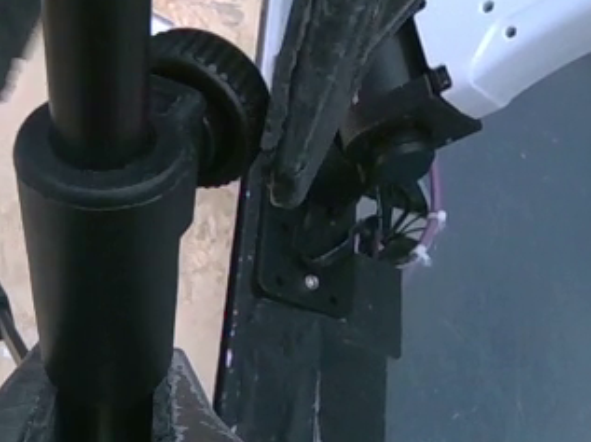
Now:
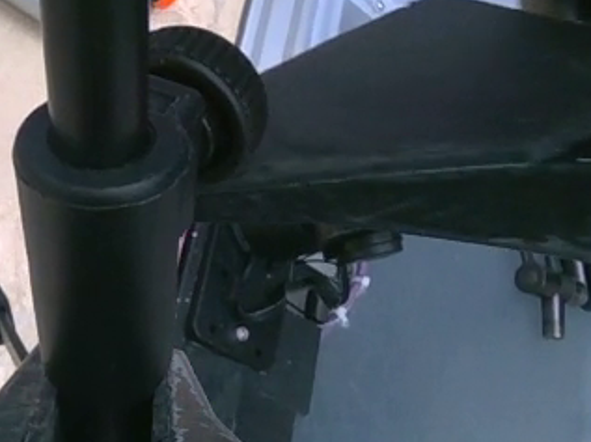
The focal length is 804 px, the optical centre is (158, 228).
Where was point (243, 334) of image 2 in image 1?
[313, 283]
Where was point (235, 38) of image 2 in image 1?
[261, 3]
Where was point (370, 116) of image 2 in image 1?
moved
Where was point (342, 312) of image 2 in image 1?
[421, 250]
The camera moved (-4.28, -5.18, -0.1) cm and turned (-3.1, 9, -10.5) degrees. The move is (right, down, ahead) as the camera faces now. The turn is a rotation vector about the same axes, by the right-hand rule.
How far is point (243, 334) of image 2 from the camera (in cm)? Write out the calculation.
In image 1: (313, 283)
Lens distortion: small
With the camera's turn undone = (313, 283) rotated by (3.1, -9, 10.5) degrees = (177, 254)
Parallax in y = 254 − 334 = -80 px
Pixels from centre = 254 − 228 = 26 px
Depth = (focal length × move down − pixels from centre × move ahead) ÷ parallax = (804 × (-5.18) − 26 × (-0.1)) ÷ (-80) = (-4164.72 − (-2.6)) ÷ (-80) = -4162.12 ÷ (-80) = 52.0 cm
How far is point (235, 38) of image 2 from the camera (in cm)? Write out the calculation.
In image 1: (261, 3)
Lens distortion: small
With the camera's turn undone = (261, 3) rotated by (3.1, -9, 10.5) degrees = (179, -30)
Parallax in y = -30 − 38 = -68 px
Pixels from centre = -30 − 228 = -258 px
Depth = (focal length × move down − pixels from centre × move ahead) ÷ parallax = (804 × (-5.18) − (-258) × (-0.1)) ÷ (-68) = (-4164.72 − 25.8) ÷ (-68) = -4190.52 ÷ (-68) = 61.6 cm
